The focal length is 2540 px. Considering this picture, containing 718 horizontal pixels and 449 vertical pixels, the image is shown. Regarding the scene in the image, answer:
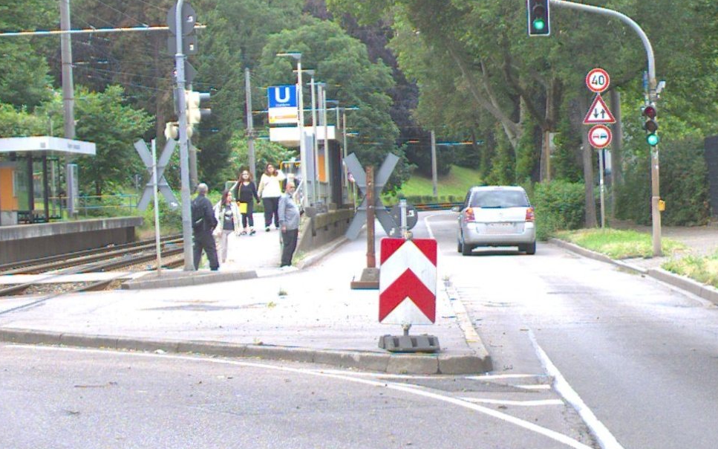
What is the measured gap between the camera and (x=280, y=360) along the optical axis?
22.4 meters

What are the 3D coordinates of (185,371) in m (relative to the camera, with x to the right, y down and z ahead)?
(-1.46, 1.22, 21.37)

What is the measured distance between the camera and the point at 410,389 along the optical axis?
19.6 meters

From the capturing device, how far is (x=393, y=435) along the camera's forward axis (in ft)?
52.5

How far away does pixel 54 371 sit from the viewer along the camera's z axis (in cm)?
2176

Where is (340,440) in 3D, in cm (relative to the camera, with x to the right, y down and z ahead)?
(-11, 132, 1563)

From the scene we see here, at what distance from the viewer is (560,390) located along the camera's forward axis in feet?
65.0

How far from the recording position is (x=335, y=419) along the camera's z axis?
1718cm

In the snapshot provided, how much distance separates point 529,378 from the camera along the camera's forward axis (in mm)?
21129

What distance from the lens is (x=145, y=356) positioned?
77.4ft

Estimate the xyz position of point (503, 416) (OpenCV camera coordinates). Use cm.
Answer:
(98, 130, 1740)

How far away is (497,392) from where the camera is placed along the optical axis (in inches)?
765
